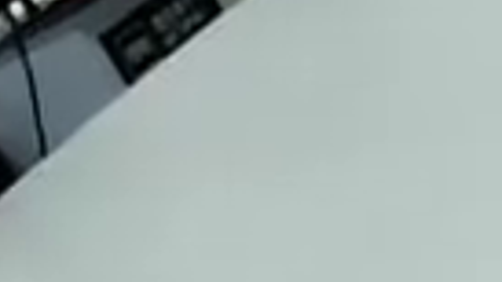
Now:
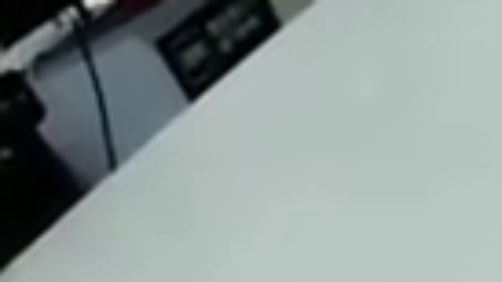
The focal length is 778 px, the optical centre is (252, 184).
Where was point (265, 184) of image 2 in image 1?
[198, 166]
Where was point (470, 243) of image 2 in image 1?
[395, 216]
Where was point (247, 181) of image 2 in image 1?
[181, 163]
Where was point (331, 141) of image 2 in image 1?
[264, 123]
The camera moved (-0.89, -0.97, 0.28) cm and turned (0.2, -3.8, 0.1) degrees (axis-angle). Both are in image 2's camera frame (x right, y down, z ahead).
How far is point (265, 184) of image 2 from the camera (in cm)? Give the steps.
In image 1: (198, 166)
Lens distortion: small
With the camera's turn undone = (198, 166) rotated by (-0.2, 3.8, -0.1) degrees = (250, 169)
Parallax in x = 250 − 265 = -15 px
Pixels from centre = 250 − 252 = -2 px
Depth = (focal length × move right − pixels from centre × move ahead) ÷ parallax = (778 × (-0.89) − (-2) × 0.28) ÷ (-15) = (-692.42 − (-0.56)) ÷ (-15) = -691.86 ÷ (-15) = 46.1 cm
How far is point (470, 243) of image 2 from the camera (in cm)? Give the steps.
In image 1: (395, 216)
Lens distortion: too large to triangulate
Depth by eye ≈ 29.1 cm
